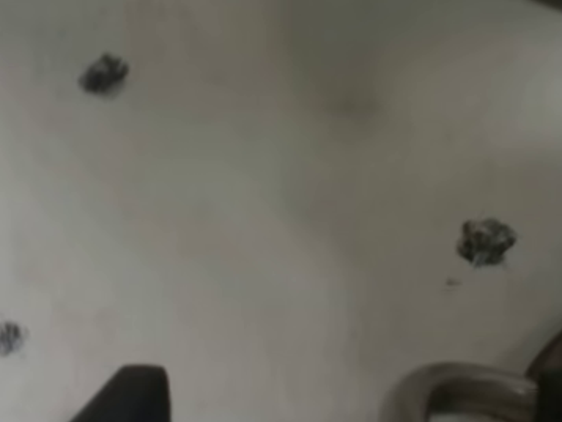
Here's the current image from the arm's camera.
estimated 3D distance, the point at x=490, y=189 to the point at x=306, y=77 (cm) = 4.1
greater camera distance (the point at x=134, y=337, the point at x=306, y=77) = point at x=134, y=337
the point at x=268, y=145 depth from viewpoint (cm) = 18.8
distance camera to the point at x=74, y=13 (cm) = 18.9
